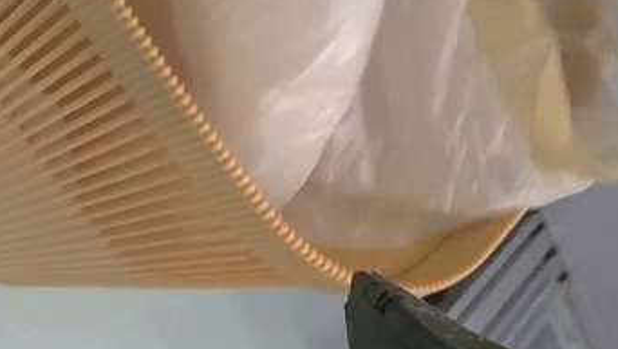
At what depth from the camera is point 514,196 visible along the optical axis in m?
0.298

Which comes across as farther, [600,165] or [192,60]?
[600,165]

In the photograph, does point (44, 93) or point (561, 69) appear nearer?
point (44, 93)

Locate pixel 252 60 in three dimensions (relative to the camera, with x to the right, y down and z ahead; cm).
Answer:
(-1.8, -3.4, 23.2)

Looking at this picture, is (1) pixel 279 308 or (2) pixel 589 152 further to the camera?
(1) pixel 279 308

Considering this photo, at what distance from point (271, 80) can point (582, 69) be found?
4.92 inches

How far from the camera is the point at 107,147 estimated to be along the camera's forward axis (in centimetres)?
24.4

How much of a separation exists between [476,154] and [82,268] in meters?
0.173

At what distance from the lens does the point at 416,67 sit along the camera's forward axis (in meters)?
0.285

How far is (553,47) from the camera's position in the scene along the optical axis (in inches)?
11.47

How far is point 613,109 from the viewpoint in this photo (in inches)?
11.92

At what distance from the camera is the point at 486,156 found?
29.0cm

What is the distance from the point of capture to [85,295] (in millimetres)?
485

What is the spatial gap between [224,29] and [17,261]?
0.211 meters

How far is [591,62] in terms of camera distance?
30.0cm

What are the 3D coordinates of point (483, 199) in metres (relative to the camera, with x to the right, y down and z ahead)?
(0.061, 0.009, 0.297)

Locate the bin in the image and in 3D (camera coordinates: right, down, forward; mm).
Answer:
[56, 122], at (-85, -18, 252)

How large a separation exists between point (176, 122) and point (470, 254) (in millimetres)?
142
